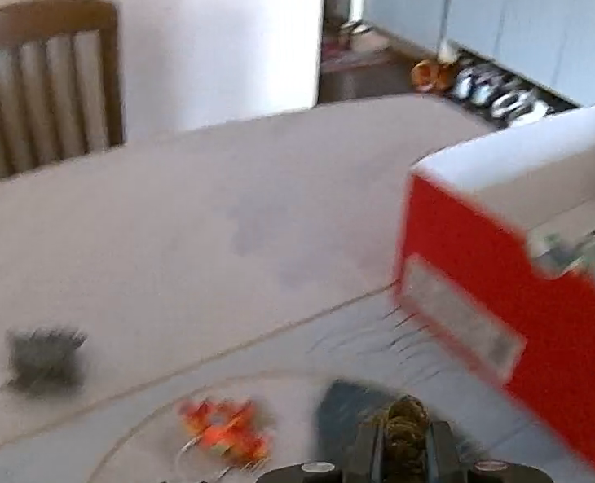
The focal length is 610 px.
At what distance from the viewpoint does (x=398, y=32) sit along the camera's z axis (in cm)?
294.5

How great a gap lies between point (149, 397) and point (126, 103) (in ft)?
3.41

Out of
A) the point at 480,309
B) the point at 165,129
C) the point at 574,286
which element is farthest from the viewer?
the point at 165,129

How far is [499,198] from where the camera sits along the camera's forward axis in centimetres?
44.0

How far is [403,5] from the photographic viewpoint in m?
2.84

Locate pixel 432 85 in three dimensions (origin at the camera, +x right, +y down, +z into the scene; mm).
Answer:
(587, -707, 2646)

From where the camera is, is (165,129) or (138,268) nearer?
(138,268)

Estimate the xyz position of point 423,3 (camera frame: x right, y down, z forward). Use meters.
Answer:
(0.563, -1.148, 2.730)

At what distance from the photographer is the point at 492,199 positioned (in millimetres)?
438

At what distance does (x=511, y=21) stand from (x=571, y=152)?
83.37 inches

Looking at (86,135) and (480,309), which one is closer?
(480,309)

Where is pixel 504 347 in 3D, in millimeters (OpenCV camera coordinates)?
(124, 63, 350)

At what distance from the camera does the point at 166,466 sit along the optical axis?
0.32 meters

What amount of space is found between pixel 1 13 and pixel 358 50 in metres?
2.21

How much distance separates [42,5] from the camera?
983 mm

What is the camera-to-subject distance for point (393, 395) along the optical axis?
360 millimetres

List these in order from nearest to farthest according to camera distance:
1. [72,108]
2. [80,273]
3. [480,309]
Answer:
[480,309] → [80,273] → [72,108]

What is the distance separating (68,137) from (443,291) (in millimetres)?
988

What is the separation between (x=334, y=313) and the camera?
1.370ft

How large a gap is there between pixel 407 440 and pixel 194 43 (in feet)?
4.19

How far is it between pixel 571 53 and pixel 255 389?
2.20 m

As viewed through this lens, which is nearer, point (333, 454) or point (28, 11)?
point (333, 454)

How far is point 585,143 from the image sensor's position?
482 millimetres
